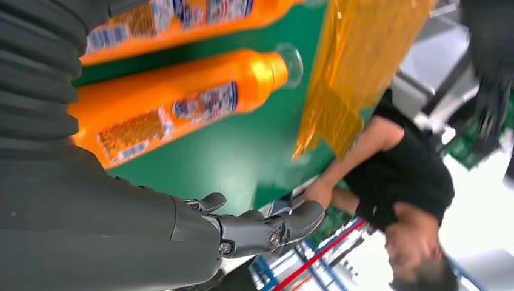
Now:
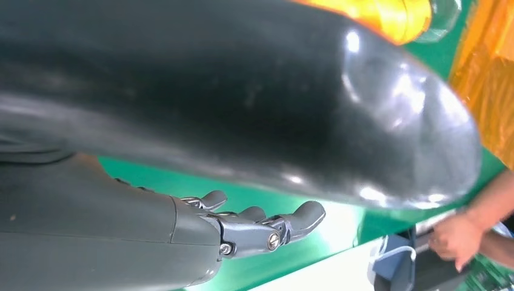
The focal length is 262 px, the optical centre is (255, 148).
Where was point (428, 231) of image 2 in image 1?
[302, 192]
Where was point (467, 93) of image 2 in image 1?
[317, 108]
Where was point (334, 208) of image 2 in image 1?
[234, 189]
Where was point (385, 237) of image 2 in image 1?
[272, 202]
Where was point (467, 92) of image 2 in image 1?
[317, 108]
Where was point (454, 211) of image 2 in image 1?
[317, 177]
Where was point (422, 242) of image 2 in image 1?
[298, 201]
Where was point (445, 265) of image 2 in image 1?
hidden
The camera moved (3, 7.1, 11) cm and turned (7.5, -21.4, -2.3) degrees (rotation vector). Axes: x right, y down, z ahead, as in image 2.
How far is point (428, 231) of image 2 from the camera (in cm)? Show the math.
In image 1: (302, 192)
Lens distortion: small
With the camera's turn undone = (302, 192) rotated by (-7.5, 21.4, 2.3) degrees = (417, 243)
Shift in y = 243 - 231 = 12 px
Pixels from centre = 243 - 148 = 95 px
Depth = (focal length × move down - pixels from centre × move ahead) / shift = (262 × 7.1 - 95 × 11) / 12 = (1860.2 - 1045) / 12 = 815.2 / 12 = 67.9 cm
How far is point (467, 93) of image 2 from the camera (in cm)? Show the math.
In image 1: (317, 108)
Lens distortion: small
With the camera's turn undone = (317, 108) rotated by (-7.5, 21.4, 2.3) degrees = (436, 144)
Shift in y = 144 - 93 = 51 px
Pixels from centre = 144 - 148 = -4 px
Depth = (focal length × move down - pixels from centre × move ahead) / shift = (262 × 7.1 - (-4) × 11) / 51 = (1860.2 - (-44)) / 51 = 1904.2 / 51 = 37.3 cm
